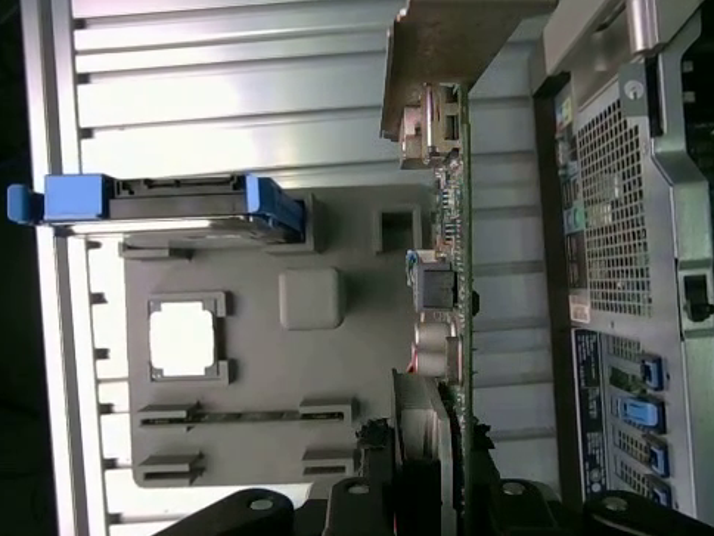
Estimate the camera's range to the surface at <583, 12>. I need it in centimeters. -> 29.2 cm
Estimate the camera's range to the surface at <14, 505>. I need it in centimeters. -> 130.6 cm
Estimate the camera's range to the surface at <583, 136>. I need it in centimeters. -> 34.4 cm
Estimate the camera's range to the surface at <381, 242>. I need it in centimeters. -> 37.7 cm
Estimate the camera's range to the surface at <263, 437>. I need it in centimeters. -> 41.1 cm
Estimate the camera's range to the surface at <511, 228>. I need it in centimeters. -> 41.0 cm
